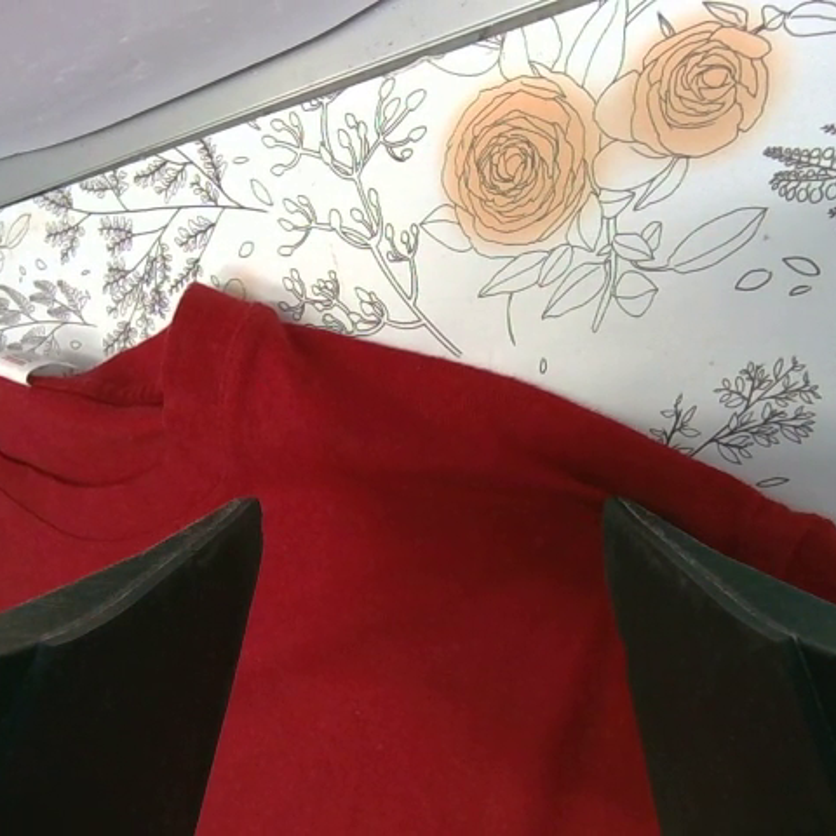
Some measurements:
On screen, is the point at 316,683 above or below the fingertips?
below
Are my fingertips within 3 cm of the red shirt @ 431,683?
no
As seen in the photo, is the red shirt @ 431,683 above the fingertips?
no
